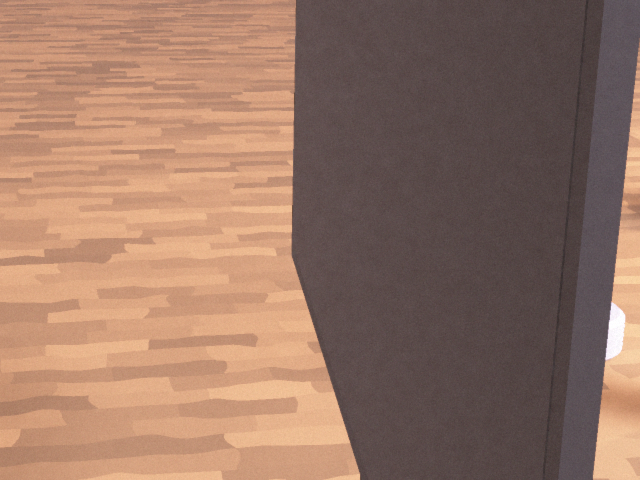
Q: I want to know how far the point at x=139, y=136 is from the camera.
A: 172.5 centimeters
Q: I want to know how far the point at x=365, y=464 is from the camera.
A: 53.3 centimeters
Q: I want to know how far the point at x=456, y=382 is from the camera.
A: 36.2 centimeters
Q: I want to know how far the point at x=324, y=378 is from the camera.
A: 96.8 centimeters
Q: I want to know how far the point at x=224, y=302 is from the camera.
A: 112.0 centimeters
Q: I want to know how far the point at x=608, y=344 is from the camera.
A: 100.3 centimeters
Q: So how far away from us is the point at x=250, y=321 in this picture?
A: 107.8 centimeters
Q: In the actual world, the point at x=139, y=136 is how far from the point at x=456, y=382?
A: 140.8 centimeters
